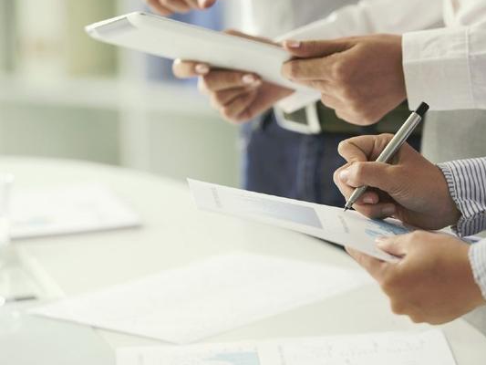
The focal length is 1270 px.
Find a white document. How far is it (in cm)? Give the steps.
Location: (207, 296)
Endpoints: (35, 312), (366, 274)
Apparent size = sqrt((366 - 35)^2 + (312 - 274)^2) = 333 px
Real size ≈ 31.8 cm
Depth = focal length * real size / apparent size = 1270 * 31.8 / 333 = 121.3 cm
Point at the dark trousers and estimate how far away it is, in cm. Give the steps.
Location: (294, 161)
Endpoints: (244, 152), (418, 145)
Apparent size = sqrt((418 - 244)^2 + (152 - 145)^2) = 174 px
Real size ≈ 22.1 cm
Depth = focal length * real size / apparent size = 1270 * 22.1 / 174 = 161.3 cm
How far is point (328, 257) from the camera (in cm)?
133.3
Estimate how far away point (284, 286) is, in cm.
124.1
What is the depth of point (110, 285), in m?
1.245
